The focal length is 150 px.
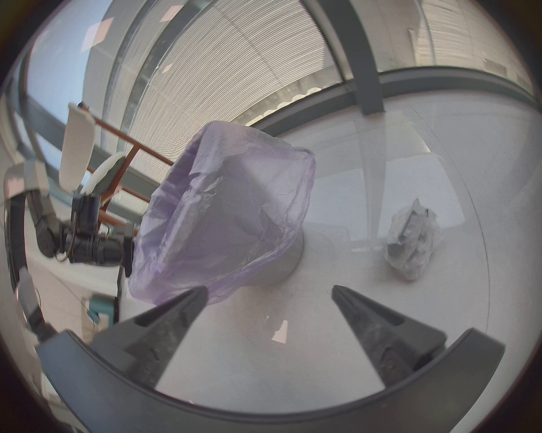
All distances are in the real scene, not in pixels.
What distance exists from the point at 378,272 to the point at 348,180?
190 millimetres

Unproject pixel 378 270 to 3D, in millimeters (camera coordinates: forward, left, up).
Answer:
(194, -178, -87)

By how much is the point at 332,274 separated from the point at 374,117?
414mm

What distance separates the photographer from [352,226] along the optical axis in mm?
248

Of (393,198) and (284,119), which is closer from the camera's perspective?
(393,198)

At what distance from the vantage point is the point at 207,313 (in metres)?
0.362

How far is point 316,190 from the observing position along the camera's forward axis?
1.061 feet

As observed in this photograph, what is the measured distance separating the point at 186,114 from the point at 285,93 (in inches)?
17.33

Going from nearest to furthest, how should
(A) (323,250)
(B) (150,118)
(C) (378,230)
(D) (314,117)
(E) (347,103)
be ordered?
1. (C) (378,230)
2. (A) (323,250)
3. (E) (347,103)
4. (D) (314,117)
5. (B) (150,118)

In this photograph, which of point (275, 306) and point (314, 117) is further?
point (314, 117)

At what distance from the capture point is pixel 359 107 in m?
0.318

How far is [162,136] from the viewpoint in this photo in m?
0.627

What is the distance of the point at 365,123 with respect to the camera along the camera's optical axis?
0.305 meters

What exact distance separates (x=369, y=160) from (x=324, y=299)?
299 millimetres

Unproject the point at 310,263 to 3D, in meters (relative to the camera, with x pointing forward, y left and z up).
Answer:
(0.268, -0.081, -0.089)

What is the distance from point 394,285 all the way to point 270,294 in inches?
9.13

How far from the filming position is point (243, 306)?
30.6 cm

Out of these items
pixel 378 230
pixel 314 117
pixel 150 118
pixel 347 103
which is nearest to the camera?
pixel 378 230

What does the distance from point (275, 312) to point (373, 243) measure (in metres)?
0.225

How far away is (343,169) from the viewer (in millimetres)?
301

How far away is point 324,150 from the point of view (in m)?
0.352

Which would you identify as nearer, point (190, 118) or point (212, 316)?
point (212, 316)

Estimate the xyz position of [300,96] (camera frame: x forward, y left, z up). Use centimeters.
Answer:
(42.5, -11.1, 43.0)
